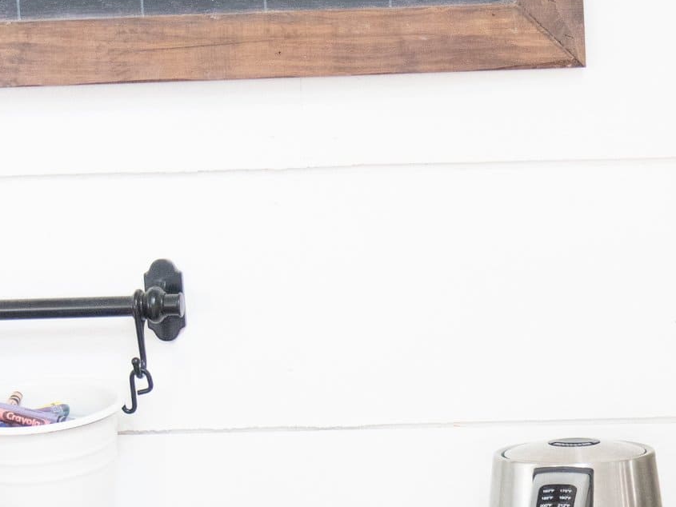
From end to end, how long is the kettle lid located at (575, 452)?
0.10 meters
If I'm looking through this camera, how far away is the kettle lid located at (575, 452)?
1.85 meters
